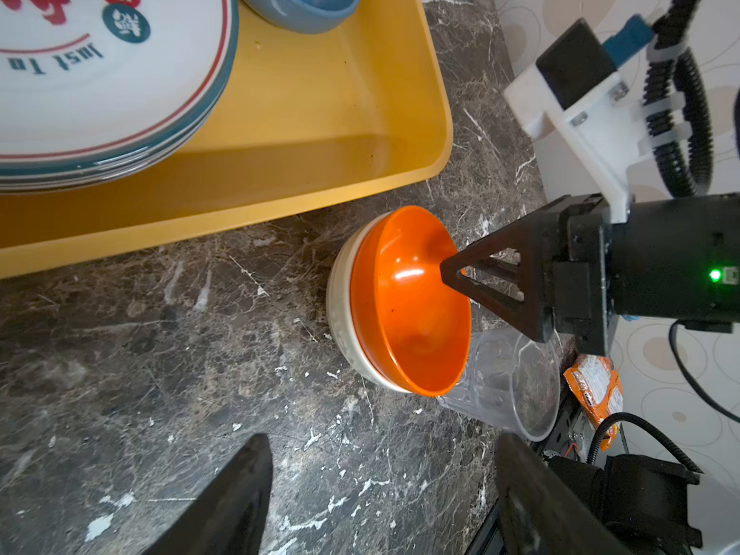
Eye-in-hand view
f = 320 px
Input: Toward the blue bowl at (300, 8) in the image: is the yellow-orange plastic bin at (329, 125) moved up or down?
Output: up
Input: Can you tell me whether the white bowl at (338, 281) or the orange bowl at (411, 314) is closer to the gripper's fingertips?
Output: white bowl
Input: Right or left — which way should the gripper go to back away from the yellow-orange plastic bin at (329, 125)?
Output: right
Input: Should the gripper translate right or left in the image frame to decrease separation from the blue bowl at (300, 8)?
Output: left
